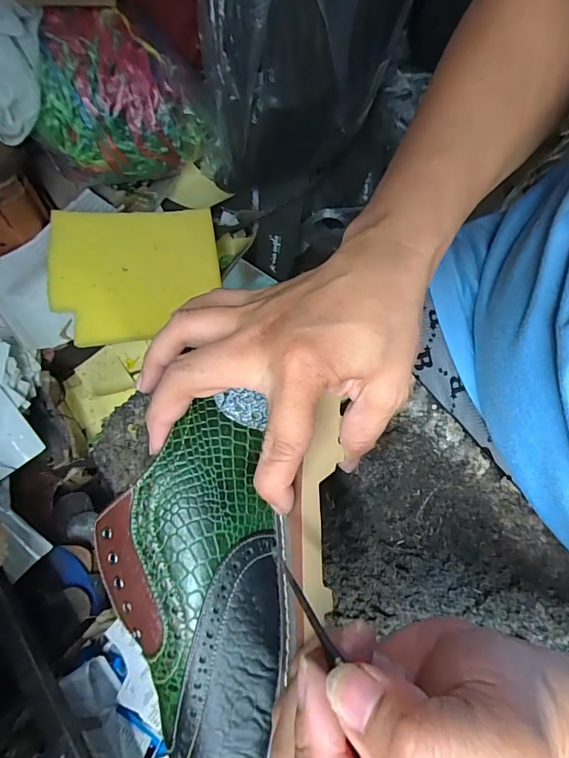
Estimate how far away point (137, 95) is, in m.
0.601
